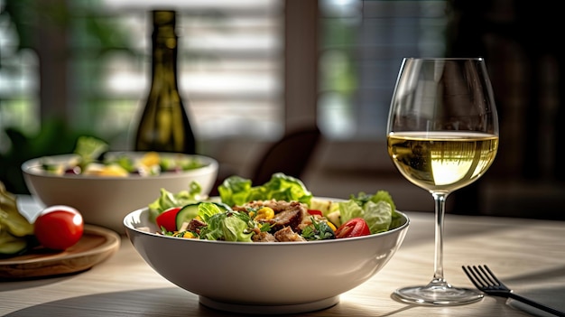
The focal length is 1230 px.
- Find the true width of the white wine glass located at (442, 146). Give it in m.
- 0.09 meters
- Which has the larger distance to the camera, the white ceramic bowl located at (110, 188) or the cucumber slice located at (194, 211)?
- the white ceramic bowl
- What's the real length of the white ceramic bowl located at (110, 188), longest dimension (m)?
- 0.20 meters
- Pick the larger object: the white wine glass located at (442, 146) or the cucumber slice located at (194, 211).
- the white wine glass
